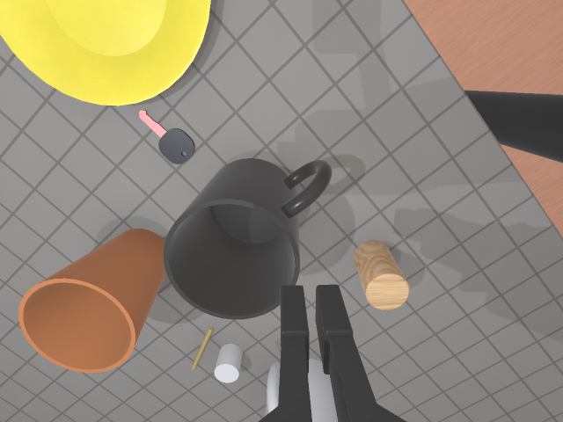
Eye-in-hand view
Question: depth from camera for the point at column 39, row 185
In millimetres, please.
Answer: About 297 mm from the camera.

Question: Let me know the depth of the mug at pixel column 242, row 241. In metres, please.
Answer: The mug at pixel column 242, row 241 sits about 0.305 m away.

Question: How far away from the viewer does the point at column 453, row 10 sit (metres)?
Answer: The depth is 0.864 m.

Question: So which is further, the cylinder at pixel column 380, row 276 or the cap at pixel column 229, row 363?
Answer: The cap is the more distant one.

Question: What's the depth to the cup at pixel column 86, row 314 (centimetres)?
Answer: It's 26.9 cm away.

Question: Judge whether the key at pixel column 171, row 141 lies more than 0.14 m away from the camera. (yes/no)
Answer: yes

